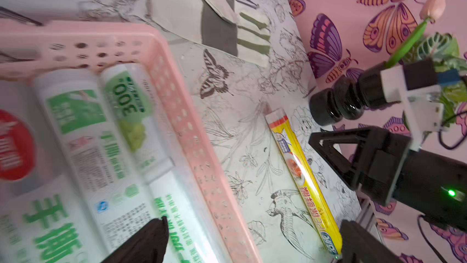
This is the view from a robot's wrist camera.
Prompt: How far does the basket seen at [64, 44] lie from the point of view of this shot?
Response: 14.9 cm

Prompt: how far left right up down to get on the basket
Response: left 15.4 cm, up 7.6 cm

